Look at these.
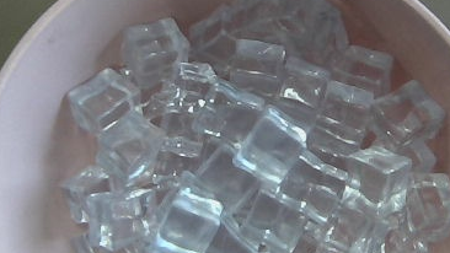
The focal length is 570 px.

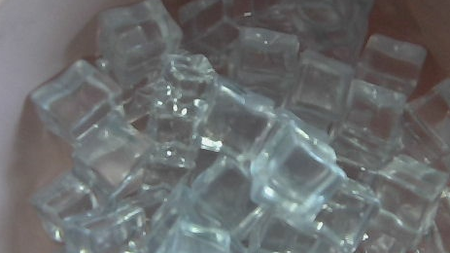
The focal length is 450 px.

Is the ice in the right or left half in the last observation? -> Left
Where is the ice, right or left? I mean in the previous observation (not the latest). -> Left
